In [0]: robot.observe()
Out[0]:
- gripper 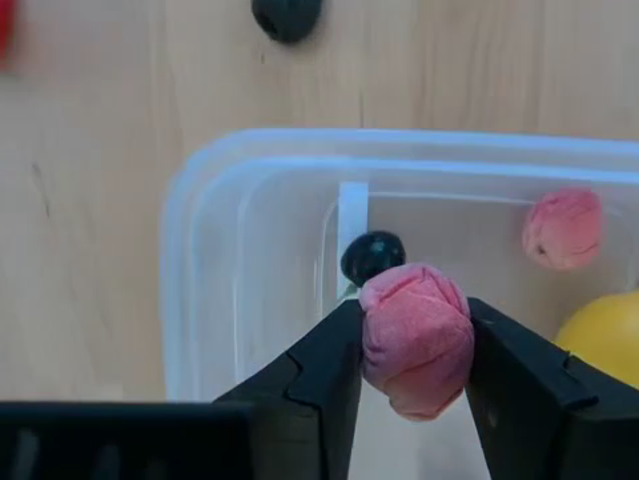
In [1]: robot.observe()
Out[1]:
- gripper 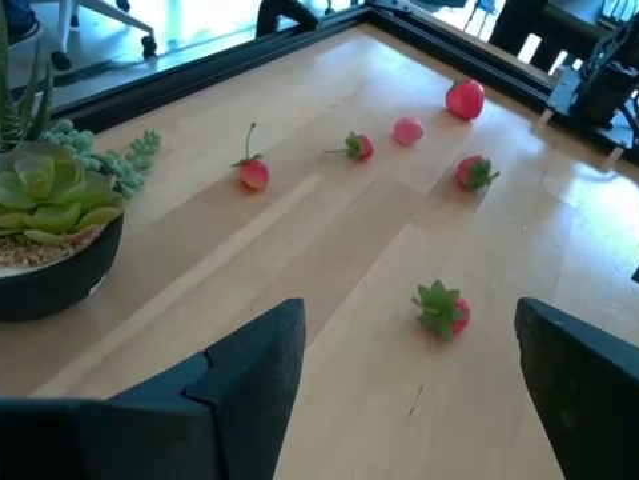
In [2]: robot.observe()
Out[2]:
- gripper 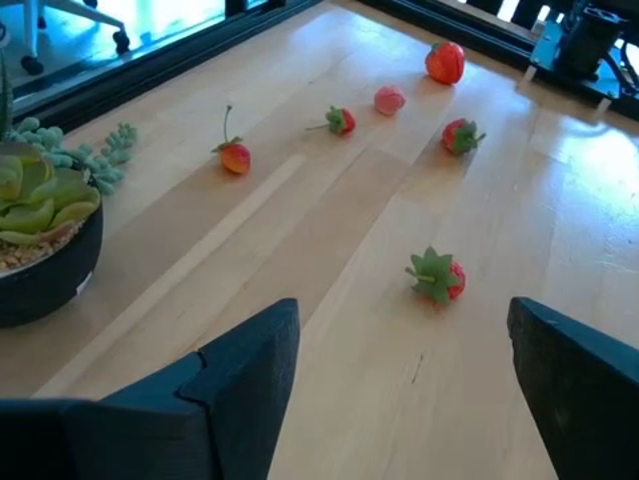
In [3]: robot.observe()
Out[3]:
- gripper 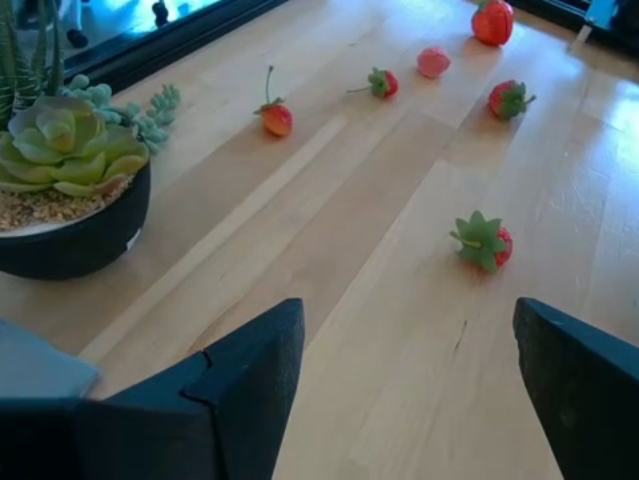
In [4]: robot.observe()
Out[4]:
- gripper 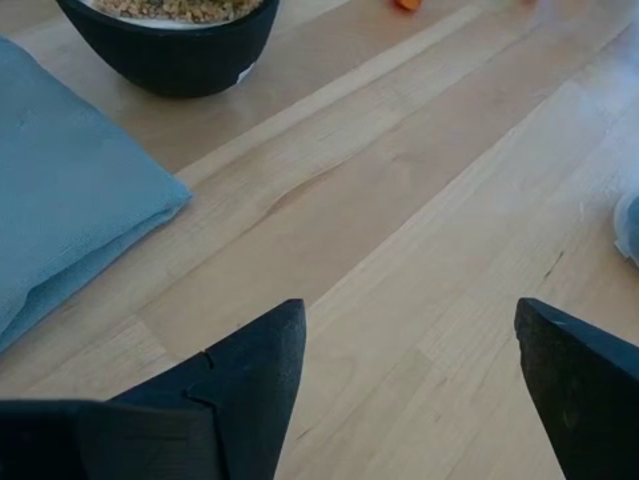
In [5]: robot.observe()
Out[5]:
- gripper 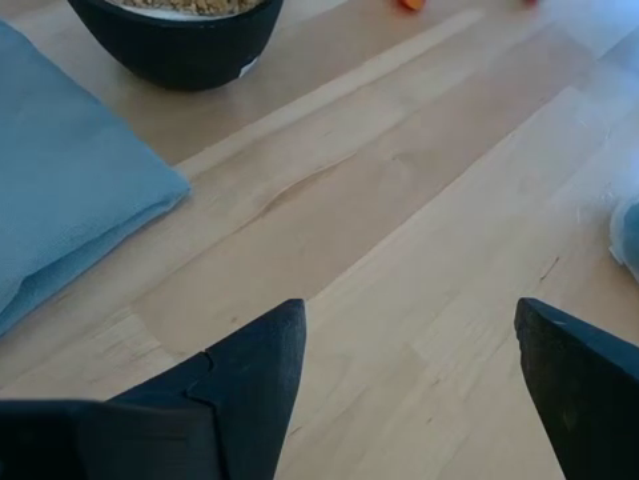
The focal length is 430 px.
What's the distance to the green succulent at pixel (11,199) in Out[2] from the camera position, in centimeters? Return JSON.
{"answer_cm": 20.9}
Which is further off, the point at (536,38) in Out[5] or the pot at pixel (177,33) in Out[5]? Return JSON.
{"answer": "point at (536,38) in Out[5]"}
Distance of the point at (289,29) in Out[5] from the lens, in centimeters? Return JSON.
{"answer_cm": 28.6}
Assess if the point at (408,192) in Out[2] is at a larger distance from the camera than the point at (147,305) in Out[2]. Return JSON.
{"answer": true}
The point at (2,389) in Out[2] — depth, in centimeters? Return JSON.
{"answer_cm": 22.5}
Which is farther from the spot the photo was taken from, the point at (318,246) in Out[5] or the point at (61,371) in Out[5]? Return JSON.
{"answer": "point at (318,246) in Out[5]"}
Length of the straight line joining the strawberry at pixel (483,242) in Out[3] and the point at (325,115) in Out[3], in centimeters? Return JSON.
{"answer_cm": 18.0}
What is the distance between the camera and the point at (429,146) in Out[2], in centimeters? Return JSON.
{"answer_cm": 43.1}
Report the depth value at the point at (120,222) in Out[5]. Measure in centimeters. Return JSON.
{"answer_cm": 19.5}
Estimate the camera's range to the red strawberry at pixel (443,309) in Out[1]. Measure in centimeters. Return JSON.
{"answer_cm": 28.6}
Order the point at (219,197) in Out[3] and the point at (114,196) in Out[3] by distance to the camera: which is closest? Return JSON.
{"answer": "point at (114,196) in Out[3]"}
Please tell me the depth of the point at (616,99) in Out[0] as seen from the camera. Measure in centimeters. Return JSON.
{"answer_cm": 14.8}
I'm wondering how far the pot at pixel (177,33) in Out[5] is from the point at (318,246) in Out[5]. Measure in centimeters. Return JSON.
{"answer_cm": 11.5}
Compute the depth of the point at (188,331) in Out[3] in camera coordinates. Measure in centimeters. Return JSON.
{"answer_cm": 24.2}
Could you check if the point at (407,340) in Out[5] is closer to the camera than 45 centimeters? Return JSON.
{"answer": true}
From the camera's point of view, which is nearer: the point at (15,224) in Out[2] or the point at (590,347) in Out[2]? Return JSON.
{"answer": "point at (590,347) in Out[2]"}
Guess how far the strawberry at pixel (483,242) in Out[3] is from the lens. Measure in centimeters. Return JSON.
{"answer_cm": 27.2}
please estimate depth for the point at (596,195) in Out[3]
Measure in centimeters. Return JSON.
{"answer_cm": 35.1}
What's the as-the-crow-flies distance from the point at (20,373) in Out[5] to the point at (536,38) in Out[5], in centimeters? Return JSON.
{"answer_cm": 39.7}
